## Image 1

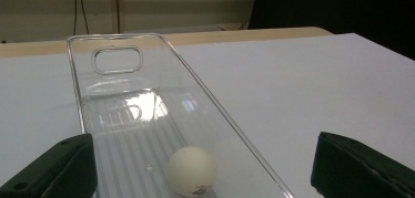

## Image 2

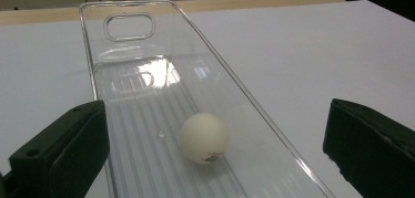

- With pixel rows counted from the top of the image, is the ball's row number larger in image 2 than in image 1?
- no
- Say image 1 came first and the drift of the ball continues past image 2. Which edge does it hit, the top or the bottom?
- the top
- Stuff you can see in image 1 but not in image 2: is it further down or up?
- up
